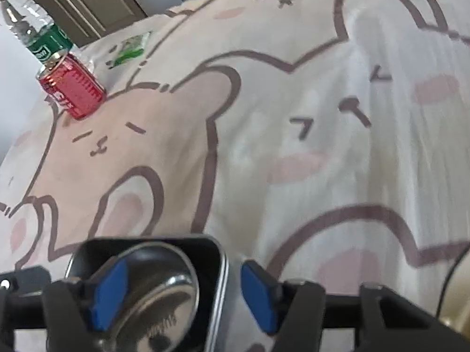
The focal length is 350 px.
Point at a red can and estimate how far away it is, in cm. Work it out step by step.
Position in the image: (65, 78)
Edges: (56, 100), (87, 68)
Size in the image = sqrt((87 - 56)**2 + (100 - 68)**2) = 45 px
Physical size ~ 6.2 cm
Depth = focal length * physical size / size in the image = 350 * 6.2 / 45 = 48.2 cm
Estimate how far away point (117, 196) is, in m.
0.359
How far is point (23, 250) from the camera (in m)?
0.402
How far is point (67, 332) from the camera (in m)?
0.069
